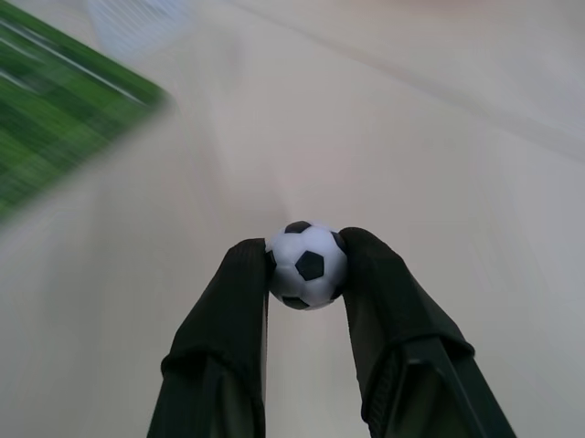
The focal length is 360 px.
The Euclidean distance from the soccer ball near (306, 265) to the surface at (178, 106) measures 152 mm.
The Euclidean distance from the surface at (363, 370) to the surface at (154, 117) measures 174 mm.
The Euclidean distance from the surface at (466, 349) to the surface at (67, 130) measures 202 mm.
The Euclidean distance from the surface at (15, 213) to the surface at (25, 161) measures 30 mm.
